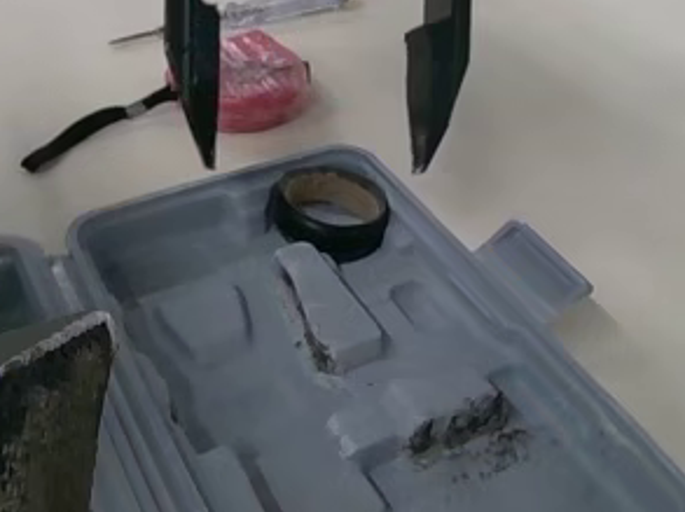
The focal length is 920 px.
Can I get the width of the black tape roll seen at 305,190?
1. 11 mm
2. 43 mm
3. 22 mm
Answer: 2
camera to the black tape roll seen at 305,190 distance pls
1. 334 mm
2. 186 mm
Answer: 1
